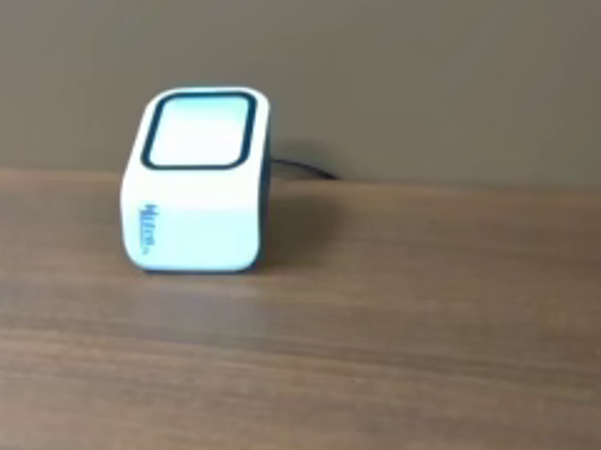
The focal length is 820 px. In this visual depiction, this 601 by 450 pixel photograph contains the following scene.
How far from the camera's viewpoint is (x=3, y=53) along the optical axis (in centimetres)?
65.4

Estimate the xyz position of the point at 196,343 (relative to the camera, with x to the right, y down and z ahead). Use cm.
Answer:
(-5.8, 6.6, 45.6)

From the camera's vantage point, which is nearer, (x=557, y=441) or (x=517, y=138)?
(x=557, y=441)

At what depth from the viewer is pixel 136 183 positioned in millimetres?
513

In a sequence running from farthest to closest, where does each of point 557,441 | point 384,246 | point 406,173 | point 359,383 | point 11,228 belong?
point 406,173 → point 11,228 → point 384,246 → point 359,383 → point 557,441

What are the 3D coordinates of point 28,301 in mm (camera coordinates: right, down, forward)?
(-169, 47, 501)

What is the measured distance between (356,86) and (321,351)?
0.245 m

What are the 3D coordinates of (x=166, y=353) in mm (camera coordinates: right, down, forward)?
(-74, 70, 447)

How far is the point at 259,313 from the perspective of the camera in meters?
0.480

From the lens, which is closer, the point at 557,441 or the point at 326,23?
the point at 557,441

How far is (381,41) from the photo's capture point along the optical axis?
0.594m

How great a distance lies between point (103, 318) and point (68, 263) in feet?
0.260

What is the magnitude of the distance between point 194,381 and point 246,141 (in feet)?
0.568

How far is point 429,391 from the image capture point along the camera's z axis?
412 millimetres

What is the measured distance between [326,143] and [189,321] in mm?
221

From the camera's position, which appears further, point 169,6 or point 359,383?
point 169,6

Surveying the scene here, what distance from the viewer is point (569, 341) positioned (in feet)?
1.460

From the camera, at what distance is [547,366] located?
42.8 cm

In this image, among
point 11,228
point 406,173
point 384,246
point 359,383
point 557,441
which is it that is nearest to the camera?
point 557,441

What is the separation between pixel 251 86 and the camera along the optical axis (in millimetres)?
630

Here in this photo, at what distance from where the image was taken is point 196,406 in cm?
40.7

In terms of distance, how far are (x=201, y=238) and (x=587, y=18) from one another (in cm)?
30.5

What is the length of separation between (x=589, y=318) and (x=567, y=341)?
0.093 feet
